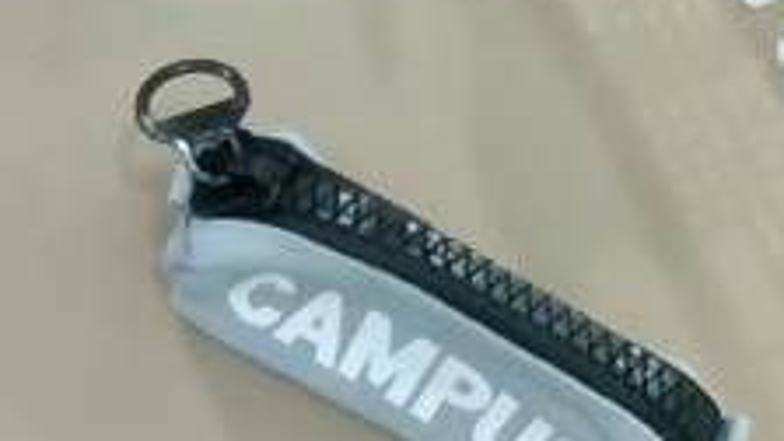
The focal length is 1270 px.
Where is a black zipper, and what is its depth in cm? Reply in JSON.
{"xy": [260, 180], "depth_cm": 41.7}
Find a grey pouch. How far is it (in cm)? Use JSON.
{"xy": [330, 285], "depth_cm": 42.5}
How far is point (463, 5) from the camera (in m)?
0.548
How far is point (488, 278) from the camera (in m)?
0.409
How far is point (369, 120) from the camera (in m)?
0.524
